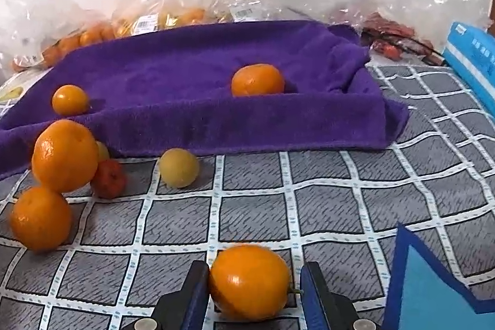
For it to be horizontally centred in the picture, the towel at column 158, row 90 would have to travel to the right.
Since the yellow-green fruit at column 177, row 164 won't move, the blue tissue pack at column 471, row 45 must go to the left in the image to meet it.
the on-screen vertical direction for getting the towel at column 158, row 90 to the yellow-green fruit at column 177, row 164 is down
The way the yellow-green fruit at column 177, row 164 must go, vertically in the frame, to land at the blue tissue pack at column 471, row 45 is up.
